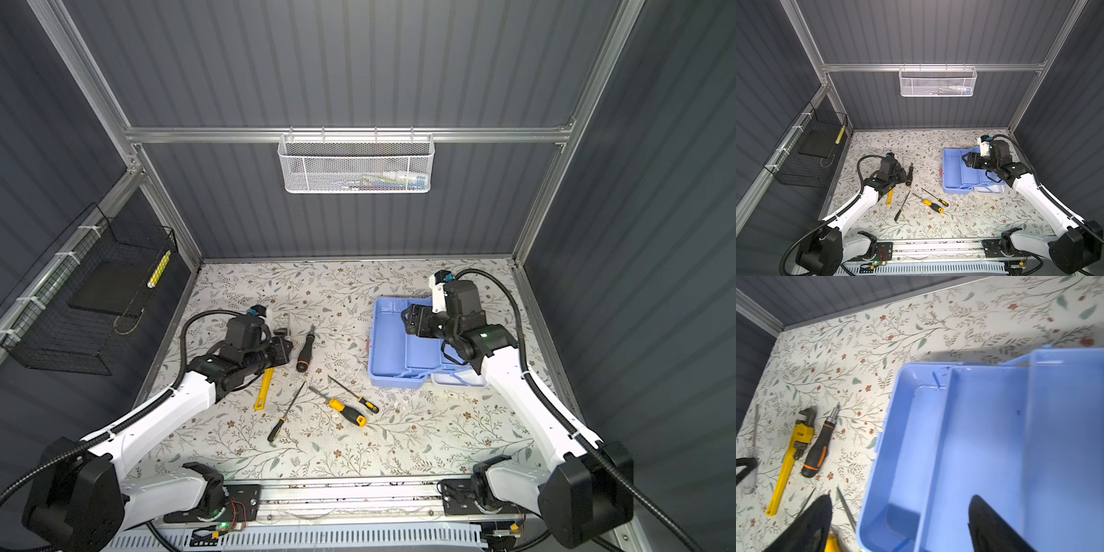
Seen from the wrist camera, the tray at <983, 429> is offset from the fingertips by 104 millimetres to the right.
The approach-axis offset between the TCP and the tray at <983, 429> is 115 millimetres.
